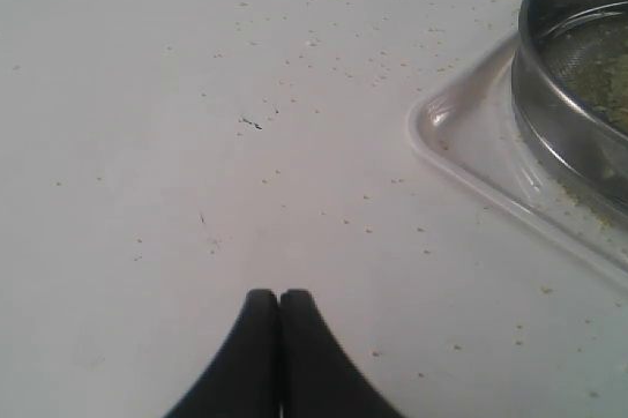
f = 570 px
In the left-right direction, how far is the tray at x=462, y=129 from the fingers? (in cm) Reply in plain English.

Measured left/right from the fingertips, the tray at x=462, y=129 sits 10.2 centimetres right.

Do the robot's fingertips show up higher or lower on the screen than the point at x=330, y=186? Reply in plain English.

In the photo, the robot's fingertips appear lower than the point at x=330, y=186.

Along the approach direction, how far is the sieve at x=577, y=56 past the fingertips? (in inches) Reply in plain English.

The fingertips would draw level with the sieve at x=577, y=56 after a forward move of 9.2 inches.

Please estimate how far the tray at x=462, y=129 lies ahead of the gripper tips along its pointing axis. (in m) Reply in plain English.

Moving straight along its axis, the tool tip reaches the level of the tray at x=462, y=129 after 0.196 metres.

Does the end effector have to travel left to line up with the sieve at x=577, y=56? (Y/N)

N

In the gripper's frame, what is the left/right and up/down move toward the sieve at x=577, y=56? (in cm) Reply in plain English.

The sideways and vertical offset from the gripper's axis to the sieve at x=577, y=56 is 17.6 centimetres right and 2.3 centimetres up.

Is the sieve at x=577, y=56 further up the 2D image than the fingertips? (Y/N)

Y.

